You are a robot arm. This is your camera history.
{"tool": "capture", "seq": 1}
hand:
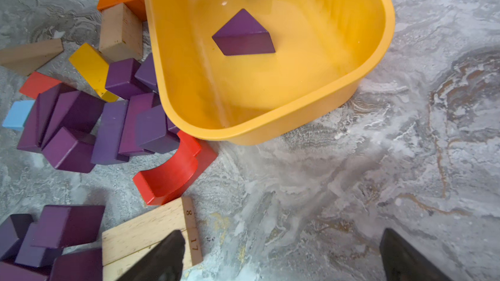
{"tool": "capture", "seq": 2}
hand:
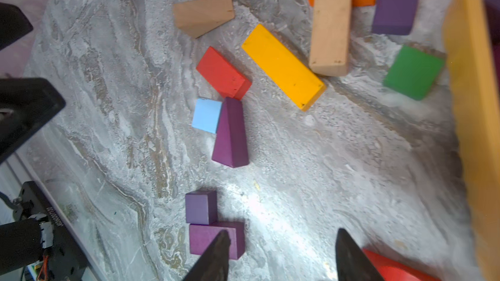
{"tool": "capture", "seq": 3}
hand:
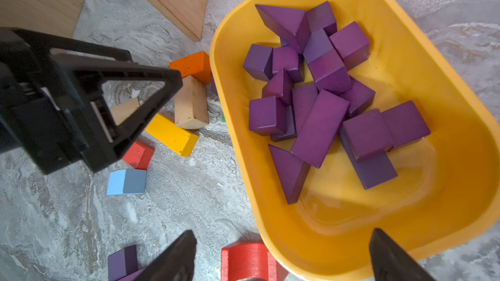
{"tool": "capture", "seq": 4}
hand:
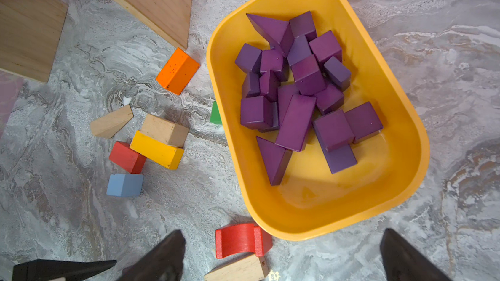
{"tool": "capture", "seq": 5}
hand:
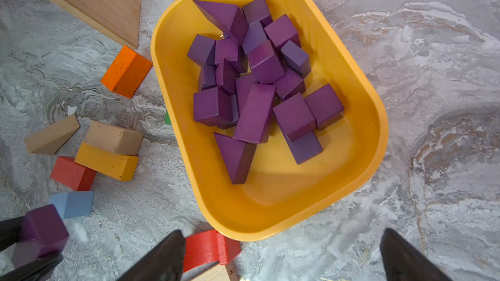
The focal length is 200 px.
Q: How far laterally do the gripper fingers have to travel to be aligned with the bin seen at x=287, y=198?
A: 0.7cm to the right
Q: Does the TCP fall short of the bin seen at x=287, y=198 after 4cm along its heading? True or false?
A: true
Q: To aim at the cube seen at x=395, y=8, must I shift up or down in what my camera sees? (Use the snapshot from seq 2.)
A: up
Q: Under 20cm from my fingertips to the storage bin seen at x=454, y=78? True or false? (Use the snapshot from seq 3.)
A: true
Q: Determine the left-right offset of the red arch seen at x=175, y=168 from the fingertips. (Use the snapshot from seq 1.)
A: 9.4cm to the left
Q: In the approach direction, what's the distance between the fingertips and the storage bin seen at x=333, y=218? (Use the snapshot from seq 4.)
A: approximately 5.9cm
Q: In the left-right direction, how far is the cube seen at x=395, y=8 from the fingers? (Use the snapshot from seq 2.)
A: 9.0cm to the right
